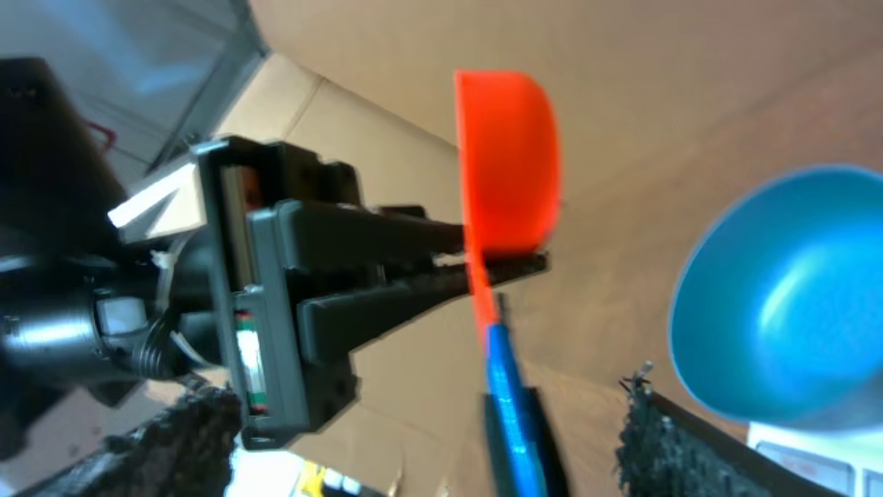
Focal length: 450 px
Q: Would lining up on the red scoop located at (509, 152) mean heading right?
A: yes
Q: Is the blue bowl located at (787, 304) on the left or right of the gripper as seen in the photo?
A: right
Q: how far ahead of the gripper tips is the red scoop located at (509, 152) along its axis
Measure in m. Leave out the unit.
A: 0.054
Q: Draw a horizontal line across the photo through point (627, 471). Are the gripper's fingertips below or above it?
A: above
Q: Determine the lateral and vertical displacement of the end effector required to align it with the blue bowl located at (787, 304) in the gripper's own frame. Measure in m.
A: right by 0.257, down by 0.104
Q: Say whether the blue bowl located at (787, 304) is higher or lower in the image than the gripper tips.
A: higher
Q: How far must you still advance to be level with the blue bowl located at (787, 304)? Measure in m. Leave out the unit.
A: 0.211
